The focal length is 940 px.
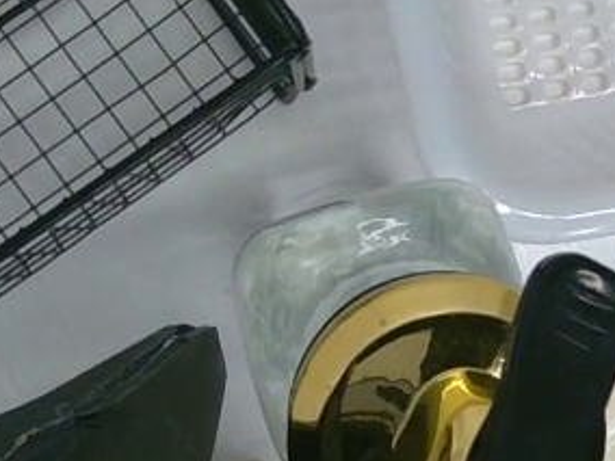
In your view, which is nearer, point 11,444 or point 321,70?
point 11,444

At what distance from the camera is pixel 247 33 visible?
35.6 centimetres

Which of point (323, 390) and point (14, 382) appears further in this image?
point (14, 382)

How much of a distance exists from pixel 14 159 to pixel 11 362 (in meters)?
0.07

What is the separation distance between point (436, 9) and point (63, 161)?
16.4 centimetres

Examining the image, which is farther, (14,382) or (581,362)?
(14,382)

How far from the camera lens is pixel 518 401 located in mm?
75

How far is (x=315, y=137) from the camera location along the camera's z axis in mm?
361

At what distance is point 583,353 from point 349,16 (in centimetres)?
29.6

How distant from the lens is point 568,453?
0.238ft

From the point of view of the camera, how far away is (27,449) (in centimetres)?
9.8

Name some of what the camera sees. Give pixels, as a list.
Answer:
- glass bottle (371, 278)

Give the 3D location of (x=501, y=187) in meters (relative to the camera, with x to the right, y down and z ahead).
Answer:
(0.055, -0.012, 0.259)

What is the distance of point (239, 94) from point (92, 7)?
0.13 m

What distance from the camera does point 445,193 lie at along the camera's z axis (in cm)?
18.9

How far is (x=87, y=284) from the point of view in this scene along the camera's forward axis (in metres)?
0.36

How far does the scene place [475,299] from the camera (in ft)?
0.33

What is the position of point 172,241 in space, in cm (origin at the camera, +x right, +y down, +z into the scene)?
(-4.9, 0.4, 36.4)
